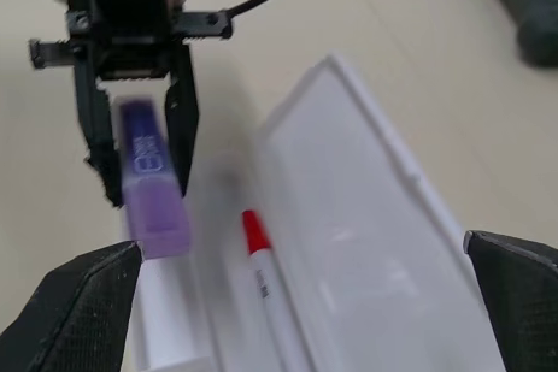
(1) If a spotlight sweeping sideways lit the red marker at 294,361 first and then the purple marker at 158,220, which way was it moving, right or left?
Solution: left
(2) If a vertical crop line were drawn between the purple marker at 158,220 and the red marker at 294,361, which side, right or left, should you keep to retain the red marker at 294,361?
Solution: right
